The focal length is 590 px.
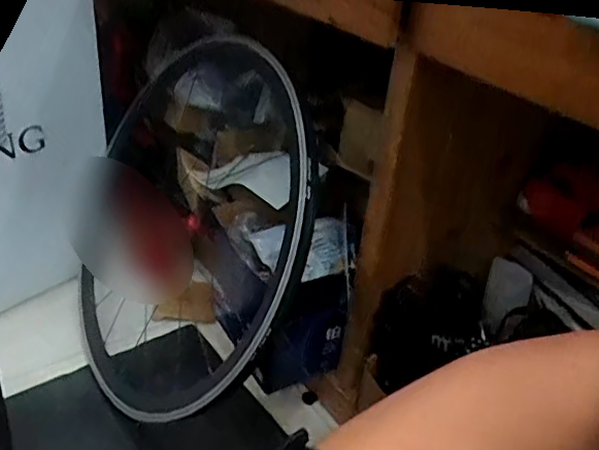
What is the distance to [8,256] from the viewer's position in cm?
113.1

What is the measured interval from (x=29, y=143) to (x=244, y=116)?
15.95 inches

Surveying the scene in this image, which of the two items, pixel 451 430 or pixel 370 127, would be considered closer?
pixel 451 430

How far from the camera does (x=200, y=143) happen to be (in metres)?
1.128

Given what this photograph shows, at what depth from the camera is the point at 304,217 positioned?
751 millimetres

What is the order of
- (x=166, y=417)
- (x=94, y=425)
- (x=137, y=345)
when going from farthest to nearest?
1. (x=137, y=345)
2. (x=94, y=425)
3. (x=166, y=417)

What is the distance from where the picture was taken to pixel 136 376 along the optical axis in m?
0.983

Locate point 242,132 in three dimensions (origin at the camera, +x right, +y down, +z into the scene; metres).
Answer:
(-0.107, -0.174, 1.103)

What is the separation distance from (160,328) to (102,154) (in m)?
0.422

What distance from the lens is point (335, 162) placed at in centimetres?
101.1

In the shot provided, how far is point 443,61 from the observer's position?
1.854ft

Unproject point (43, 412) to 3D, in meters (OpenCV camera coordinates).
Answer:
(-0.392, 0.287, 0.900)

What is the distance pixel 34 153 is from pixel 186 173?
0.314m

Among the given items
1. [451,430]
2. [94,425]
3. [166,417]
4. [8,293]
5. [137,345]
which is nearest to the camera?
[451,430]

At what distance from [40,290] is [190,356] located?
0.456 m

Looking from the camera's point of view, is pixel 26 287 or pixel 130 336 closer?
pixel 130 336

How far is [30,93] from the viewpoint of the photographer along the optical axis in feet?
3.417

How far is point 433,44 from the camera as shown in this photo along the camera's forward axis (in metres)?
0.561

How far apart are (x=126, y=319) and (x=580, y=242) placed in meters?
0.770

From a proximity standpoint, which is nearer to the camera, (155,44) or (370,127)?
(370,127)

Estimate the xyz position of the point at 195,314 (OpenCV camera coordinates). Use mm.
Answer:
(-210, 180, 1182)

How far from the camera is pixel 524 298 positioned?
936 mm

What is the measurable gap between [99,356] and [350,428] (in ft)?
2.829
